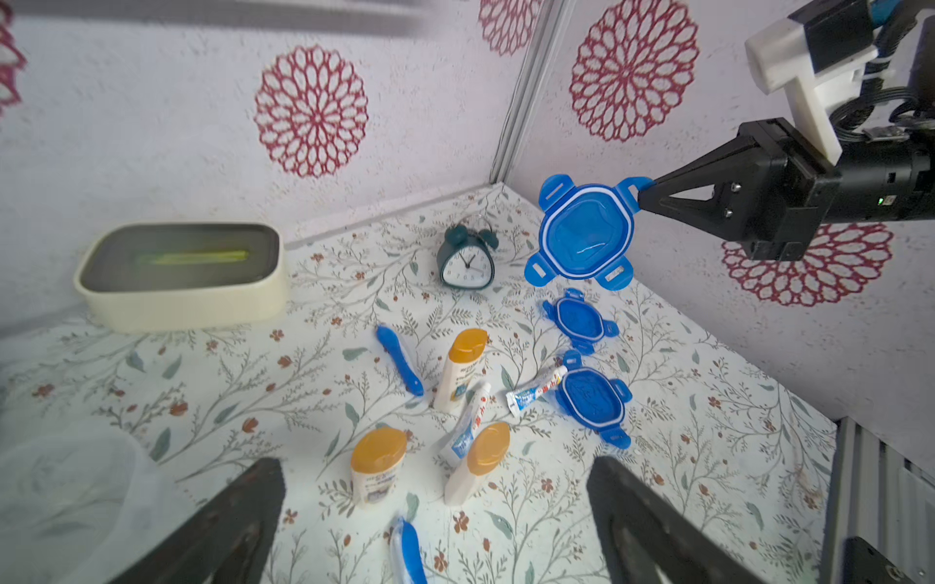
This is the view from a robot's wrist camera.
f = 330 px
side shift to align with the teal alarm clock at (465, 258): right 3.0 centimetres
TCP to the teal alarm clock at (465, 258) along tool axis: 39.1 centimetres
the lifted lid at (583, 228) side-to-side offset from the jaws: right 12.6 centimetres
fingers to the lifted lid at (583, 228) forward along the approach axis: 22.6 centimetres
